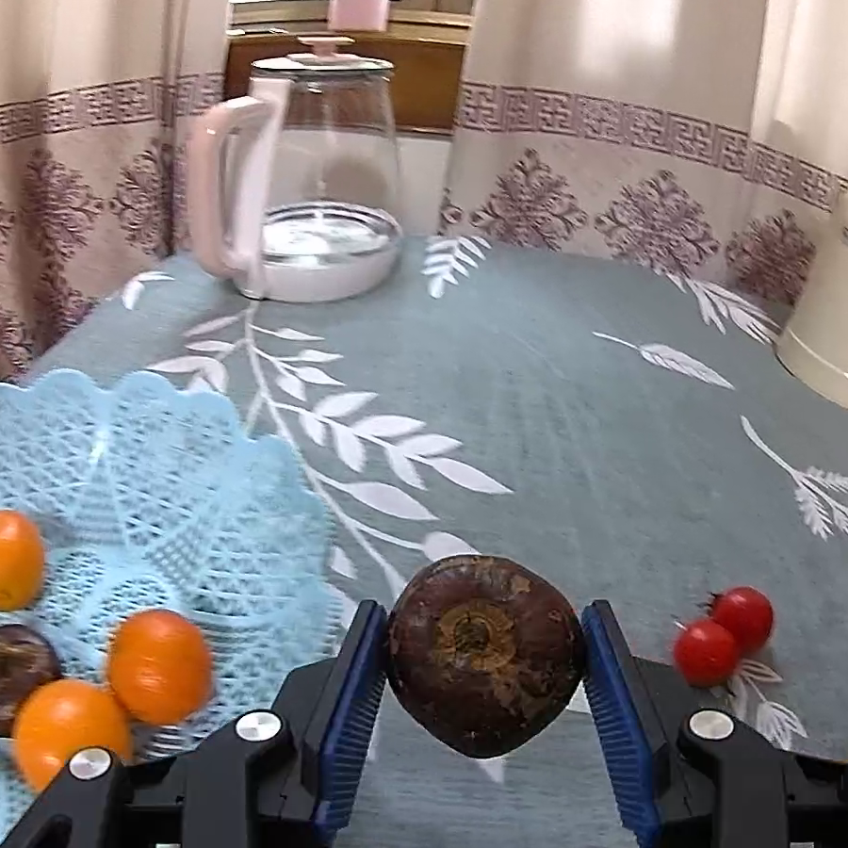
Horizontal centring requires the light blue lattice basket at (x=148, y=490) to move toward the right.
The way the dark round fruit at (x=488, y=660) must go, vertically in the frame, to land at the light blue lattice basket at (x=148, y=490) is up.
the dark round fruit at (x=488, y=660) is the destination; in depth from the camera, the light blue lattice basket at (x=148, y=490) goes closer
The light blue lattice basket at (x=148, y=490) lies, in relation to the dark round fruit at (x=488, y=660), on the left side of it in the image.
